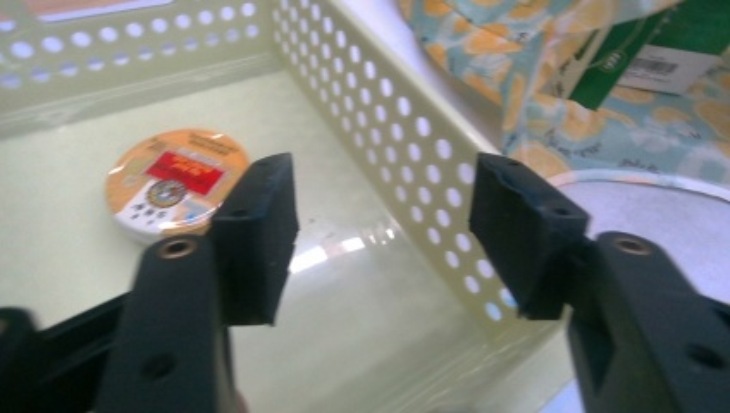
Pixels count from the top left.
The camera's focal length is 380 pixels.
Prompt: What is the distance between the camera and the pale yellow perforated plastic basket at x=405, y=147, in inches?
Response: roughly 7.1 inches

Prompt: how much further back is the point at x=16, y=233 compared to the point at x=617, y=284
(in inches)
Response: roughly 4.9 inches

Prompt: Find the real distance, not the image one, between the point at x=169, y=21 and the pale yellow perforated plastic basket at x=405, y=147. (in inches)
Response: roughly 7.3 inches

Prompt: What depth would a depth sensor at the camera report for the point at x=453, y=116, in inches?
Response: roughly 5.9 inches

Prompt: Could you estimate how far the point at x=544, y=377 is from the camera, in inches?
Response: roughly 3.7 inches

